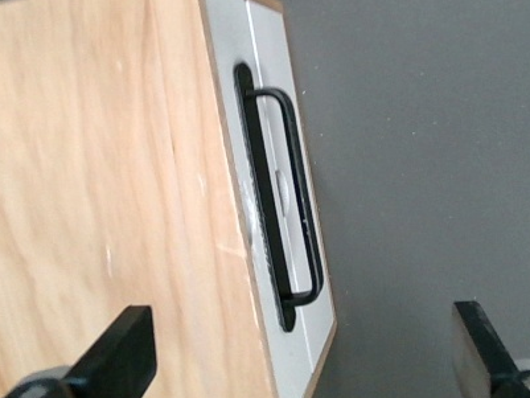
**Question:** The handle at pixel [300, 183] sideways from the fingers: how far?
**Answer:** Left: 0.017m

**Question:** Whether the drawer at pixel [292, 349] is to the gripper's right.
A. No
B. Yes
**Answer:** A

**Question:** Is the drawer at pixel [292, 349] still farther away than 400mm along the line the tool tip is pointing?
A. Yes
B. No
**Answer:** B

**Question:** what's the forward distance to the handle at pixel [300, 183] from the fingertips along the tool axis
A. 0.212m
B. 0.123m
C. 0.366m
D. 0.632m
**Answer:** A

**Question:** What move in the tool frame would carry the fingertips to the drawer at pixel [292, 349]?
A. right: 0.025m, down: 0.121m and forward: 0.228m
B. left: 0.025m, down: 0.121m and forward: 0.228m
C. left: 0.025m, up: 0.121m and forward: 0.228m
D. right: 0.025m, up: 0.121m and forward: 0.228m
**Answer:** B

